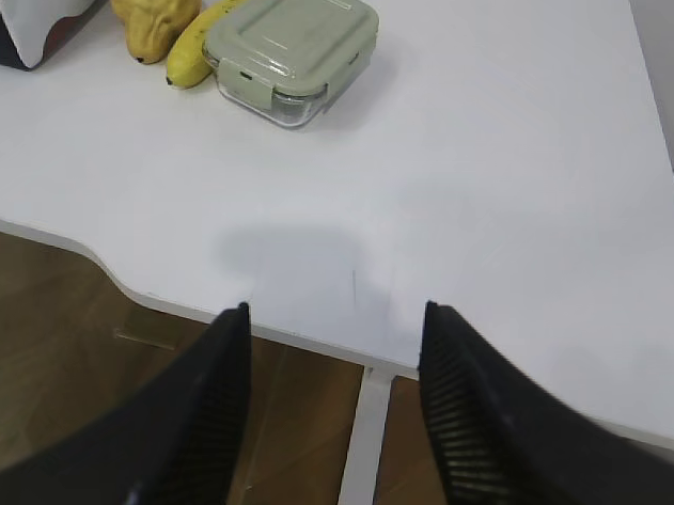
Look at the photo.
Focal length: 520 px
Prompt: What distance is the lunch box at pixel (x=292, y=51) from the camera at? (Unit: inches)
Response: 15

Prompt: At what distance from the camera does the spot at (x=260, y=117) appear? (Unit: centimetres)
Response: 43

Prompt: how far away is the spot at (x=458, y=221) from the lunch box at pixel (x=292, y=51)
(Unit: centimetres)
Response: 18

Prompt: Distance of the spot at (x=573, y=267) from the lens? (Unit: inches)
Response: 16

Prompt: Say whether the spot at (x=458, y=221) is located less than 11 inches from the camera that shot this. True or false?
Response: False.

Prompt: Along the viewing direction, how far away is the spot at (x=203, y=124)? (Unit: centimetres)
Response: 41

